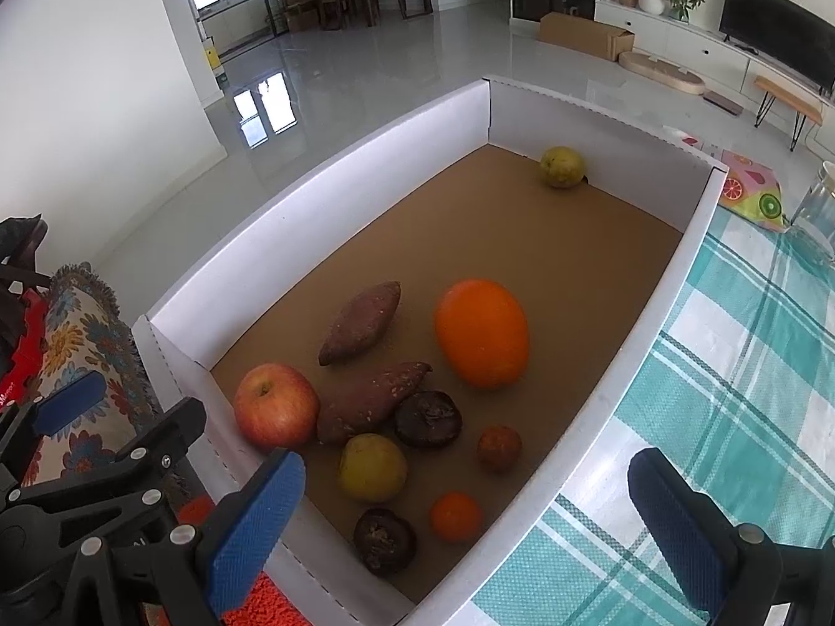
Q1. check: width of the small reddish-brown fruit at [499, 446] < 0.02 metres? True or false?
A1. false

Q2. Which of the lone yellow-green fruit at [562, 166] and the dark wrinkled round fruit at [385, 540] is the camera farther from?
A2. the lone yellow-green fruit

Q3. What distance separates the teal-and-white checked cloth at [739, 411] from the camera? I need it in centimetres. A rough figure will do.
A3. 27 centimetres

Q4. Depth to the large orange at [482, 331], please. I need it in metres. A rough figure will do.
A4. 0.26 metres

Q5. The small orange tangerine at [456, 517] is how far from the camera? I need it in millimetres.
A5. 227 millimetres

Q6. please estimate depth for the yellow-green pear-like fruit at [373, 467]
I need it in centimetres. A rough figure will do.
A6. 23 centimetres

